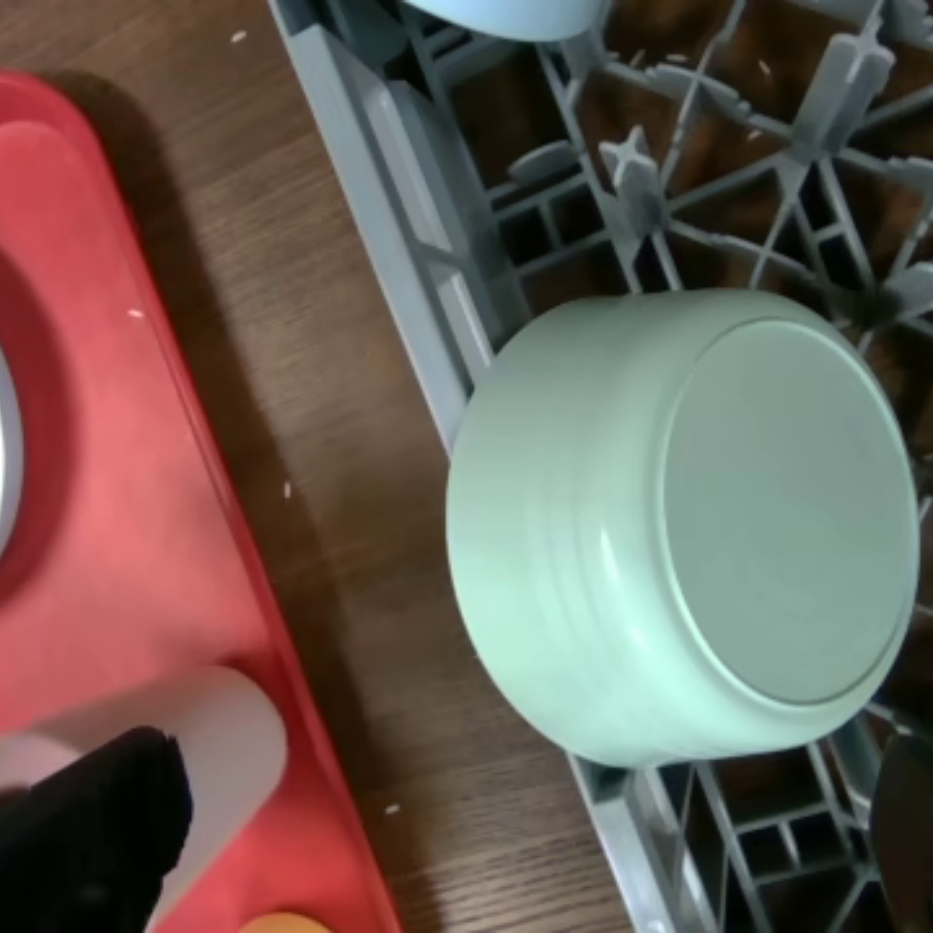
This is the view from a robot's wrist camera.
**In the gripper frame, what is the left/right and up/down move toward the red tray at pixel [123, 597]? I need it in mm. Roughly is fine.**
left 159 mm, down 115 mm

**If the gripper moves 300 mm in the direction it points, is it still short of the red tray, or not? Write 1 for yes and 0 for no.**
0

